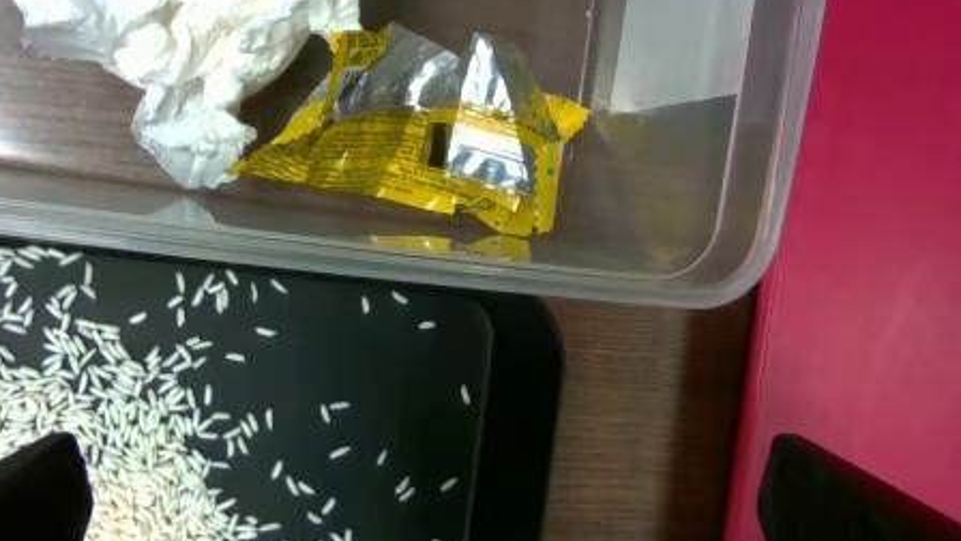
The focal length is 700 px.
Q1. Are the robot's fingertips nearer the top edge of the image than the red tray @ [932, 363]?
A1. No.

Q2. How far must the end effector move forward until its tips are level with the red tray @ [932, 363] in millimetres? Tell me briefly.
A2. About 155 millimetres, forward only.

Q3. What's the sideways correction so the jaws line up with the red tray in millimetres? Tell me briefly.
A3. Best guess: 203 millimetres to the right.

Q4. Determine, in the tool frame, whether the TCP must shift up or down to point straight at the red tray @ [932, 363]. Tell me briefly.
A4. It's down.

